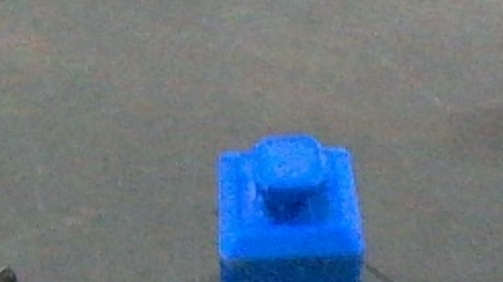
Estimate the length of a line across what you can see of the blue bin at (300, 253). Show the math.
Real size: about 4.4 cm
Opposite edges: (219, 253), (362, 253)
Size in pixels = 362 - 219 = 143 px
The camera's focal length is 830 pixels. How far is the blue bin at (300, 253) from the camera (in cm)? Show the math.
Distance from the camera = focal length * real size / size in pixels = 830 * 4.4 / 143 = 25.5 cm
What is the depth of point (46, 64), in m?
0.427
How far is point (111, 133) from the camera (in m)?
0.389
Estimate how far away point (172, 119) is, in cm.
39.7
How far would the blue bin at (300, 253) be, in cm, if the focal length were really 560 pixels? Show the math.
Distance from the camera = focal length * real size / size in pixels = 560 * 4.4 / 143 = 17.2 cm
